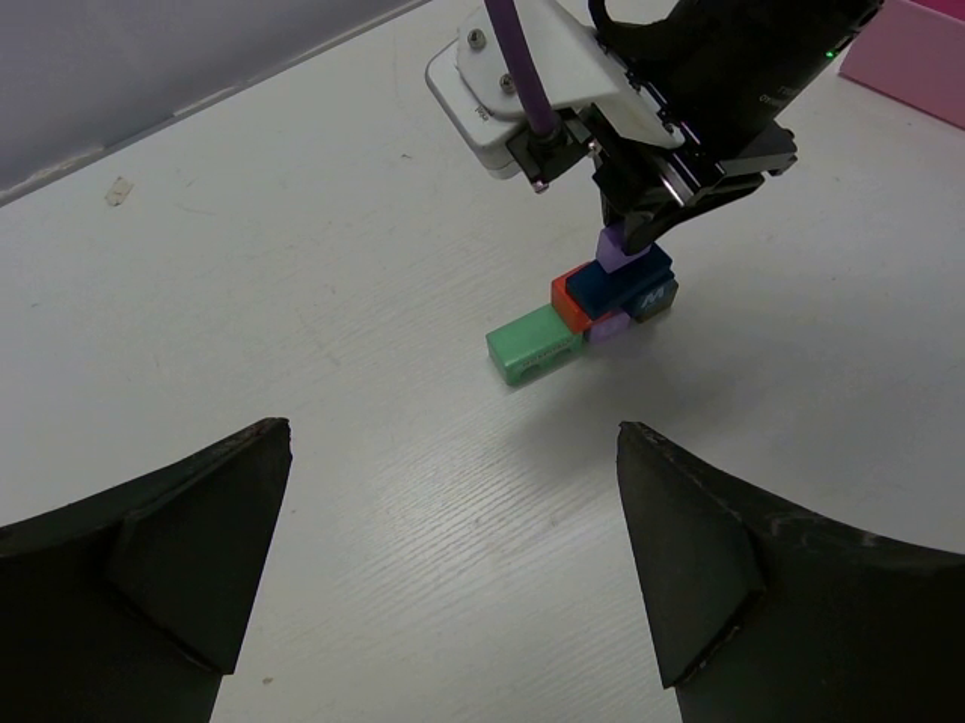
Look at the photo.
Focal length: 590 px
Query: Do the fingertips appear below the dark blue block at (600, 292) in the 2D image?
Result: Yes.
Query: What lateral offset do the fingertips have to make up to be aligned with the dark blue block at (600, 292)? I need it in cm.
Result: Right 8.2 cm.
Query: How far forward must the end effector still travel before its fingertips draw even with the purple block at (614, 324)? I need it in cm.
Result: ~19.7 cm.
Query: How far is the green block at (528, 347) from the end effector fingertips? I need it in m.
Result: ~0.252 m.
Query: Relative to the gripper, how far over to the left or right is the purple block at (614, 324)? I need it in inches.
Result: Right 4.0 in.
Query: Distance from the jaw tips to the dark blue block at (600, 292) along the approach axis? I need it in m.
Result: ~0.178 m.
